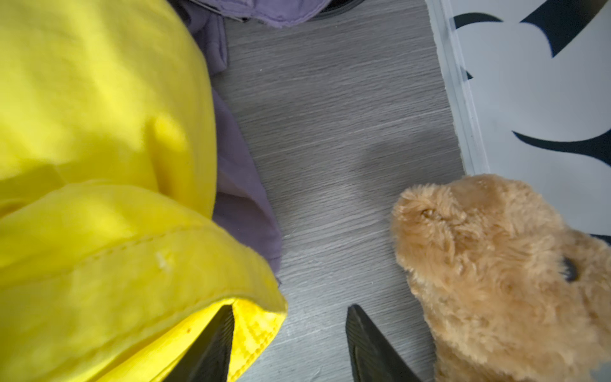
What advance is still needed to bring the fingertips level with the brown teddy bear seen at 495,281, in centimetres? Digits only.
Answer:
2.5
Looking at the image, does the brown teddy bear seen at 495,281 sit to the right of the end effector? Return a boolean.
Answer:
True
